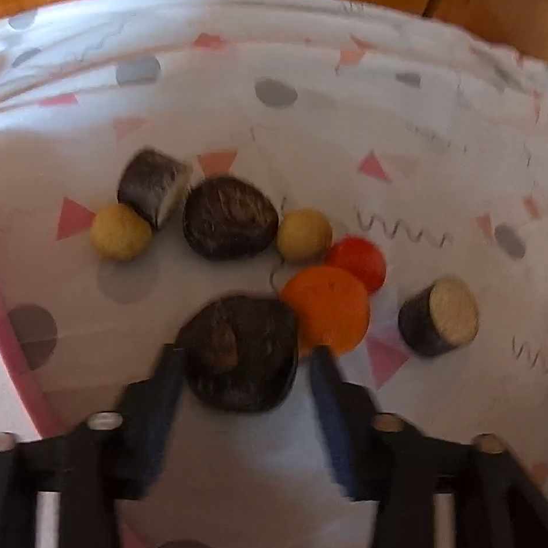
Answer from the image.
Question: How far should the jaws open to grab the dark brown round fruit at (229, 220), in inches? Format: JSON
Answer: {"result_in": 1.7}

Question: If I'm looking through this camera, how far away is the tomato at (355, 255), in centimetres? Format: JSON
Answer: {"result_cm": 15.8}

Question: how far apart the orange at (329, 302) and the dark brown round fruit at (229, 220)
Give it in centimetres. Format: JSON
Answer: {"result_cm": 5.7}

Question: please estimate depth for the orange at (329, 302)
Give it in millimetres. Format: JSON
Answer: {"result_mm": 133}

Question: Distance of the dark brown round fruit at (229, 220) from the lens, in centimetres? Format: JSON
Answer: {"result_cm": 15.7}

